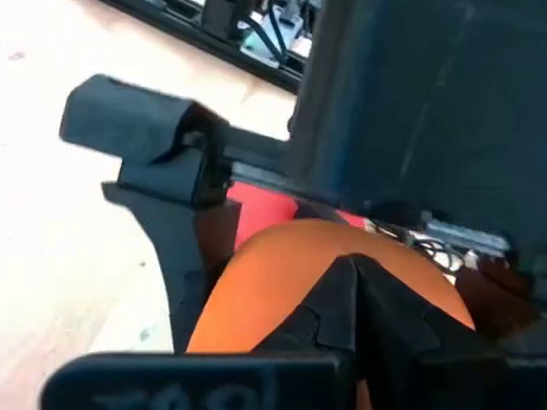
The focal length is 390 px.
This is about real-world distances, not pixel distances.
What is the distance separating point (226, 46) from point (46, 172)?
23.2 centimetres

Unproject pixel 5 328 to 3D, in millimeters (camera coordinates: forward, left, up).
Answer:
(206, 133, -62)

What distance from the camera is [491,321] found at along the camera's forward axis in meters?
0.107

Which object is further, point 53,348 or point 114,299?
point 114,299

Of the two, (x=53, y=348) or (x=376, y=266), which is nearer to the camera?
(x=376, y=266)

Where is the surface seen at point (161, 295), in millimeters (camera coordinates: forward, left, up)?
(243, 67, -55)

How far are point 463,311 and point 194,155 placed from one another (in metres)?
0.084

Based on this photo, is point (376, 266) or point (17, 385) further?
point (17, 385)

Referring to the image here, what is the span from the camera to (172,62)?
1.288 ft

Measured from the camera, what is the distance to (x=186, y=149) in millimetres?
106

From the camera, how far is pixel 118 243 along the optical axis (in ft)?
0.836

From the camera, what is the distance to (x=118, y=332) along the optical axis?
222mm

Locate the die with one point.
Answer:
(278, 282)

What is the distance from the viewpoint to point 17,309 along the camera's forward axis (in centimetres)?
21.3

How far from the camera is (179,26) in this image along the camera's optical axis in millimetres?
413

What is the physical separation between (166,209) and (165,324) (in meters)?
0.148

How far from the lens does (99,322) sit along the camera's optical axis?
0.729 ft

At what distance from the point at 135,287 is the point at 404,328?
207mm
